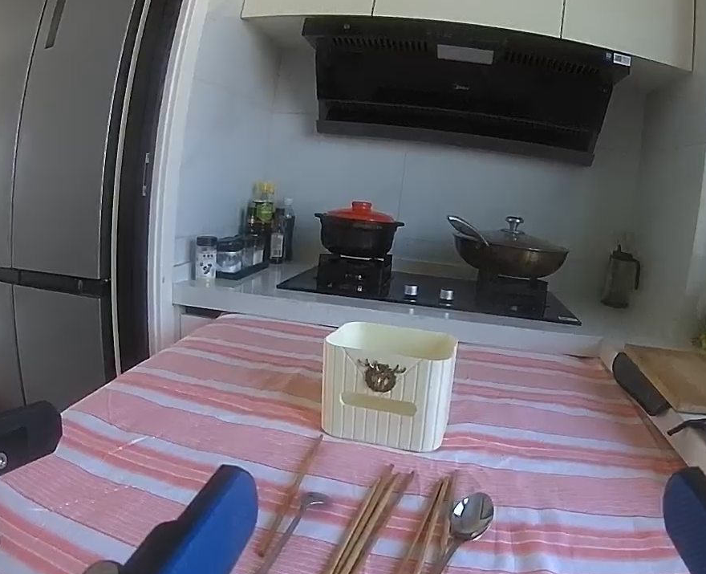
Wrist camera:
In this image, the depth of the point at <608, 142> is roughly 142.7 cm.
Seen from the camera, the point at <588, 74> lies at a depth of 118.1 cm.
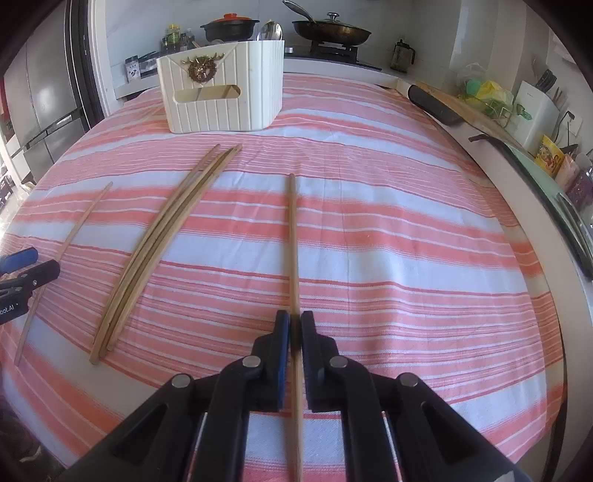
In this image, the depth of the point at <202, 333> is roughly 11.7 cm.
Seen from the camera, the point at <435, 145> lies at a depth of 29.4 cm.
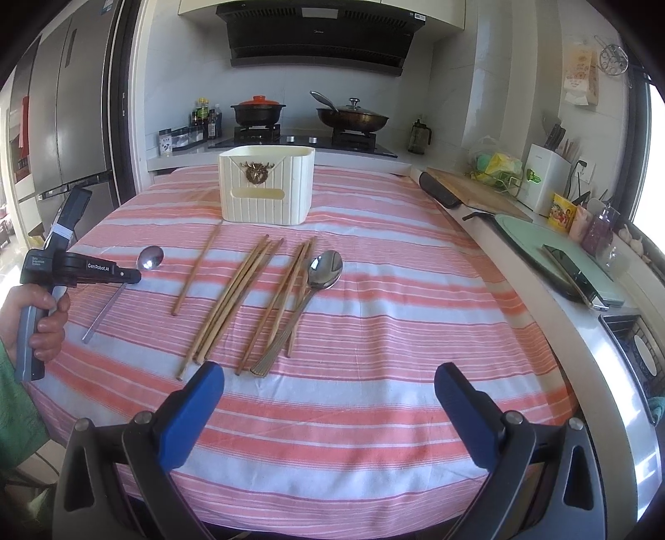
In this image, the depth of the point at <301, 505> is roughly 12.9 cm.
Seen from the camera, the point at <241, 363> lies at a depth of 21.3 cm.
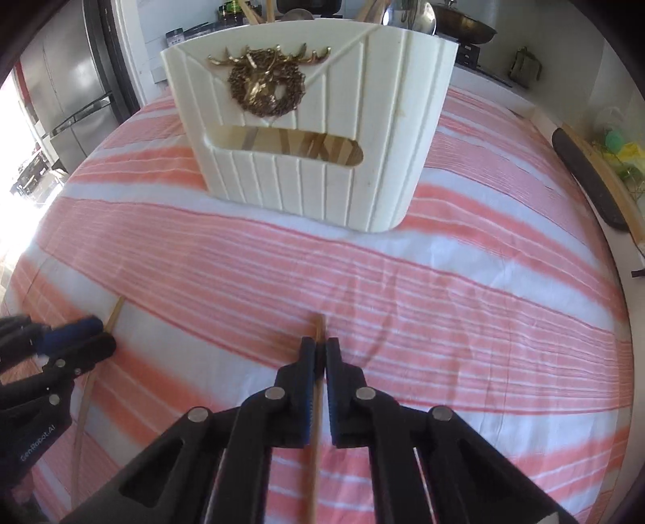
In this image, the depth of the point at <198, 115> is roughly 10.9 cm.
Seen from the camera, the point at <321, 137> lies at a depth of 11.1 cm.
